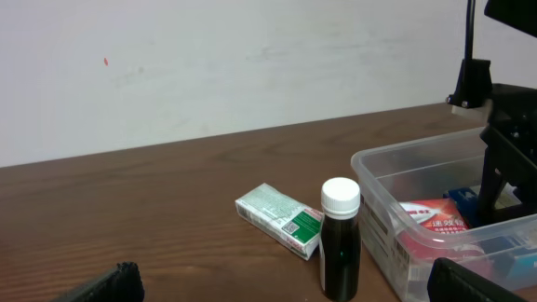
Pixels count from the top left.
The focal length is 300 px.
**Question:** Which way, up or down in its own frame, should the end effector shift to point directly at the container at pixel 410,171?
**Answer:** down

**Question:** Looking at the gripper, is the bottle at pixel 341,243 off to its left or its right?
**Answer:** right

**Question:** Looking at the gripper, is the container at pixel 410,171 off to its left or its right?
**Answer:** right

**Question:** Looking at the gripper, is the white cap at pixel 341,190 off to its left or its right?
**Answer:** right

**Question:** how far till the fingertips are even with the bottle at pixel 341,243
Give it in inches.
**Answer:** 4.7

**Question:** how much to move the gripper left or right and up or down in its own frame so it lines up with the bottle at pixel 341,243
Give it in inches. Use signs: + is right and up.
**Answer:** (2.0, -3.4)

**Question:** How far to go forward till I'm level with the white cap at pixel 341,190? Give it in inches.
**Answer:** 5.0

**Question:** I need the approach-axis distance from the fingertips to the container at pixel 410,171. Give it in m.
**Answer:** 0.226

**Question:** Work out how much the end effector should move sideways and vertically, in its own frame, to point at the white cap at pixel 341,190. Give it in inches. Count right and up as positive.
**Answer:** (1.9, -1.7)

